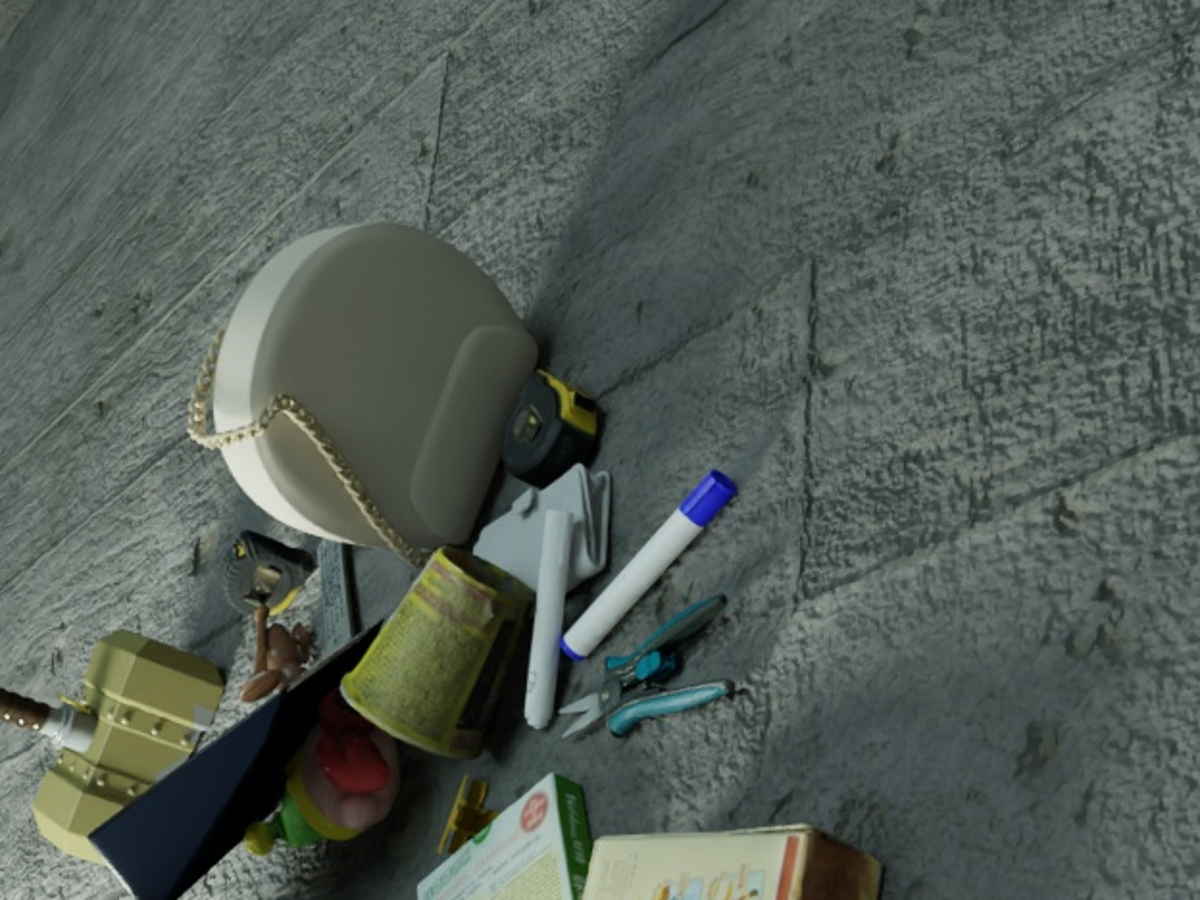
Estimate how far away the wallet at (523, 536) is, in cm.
112.2
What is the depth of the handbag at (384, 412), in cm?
118.7
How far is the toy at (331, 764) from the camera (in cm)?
119.8
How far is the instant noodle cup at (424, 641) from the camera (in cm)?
109.4
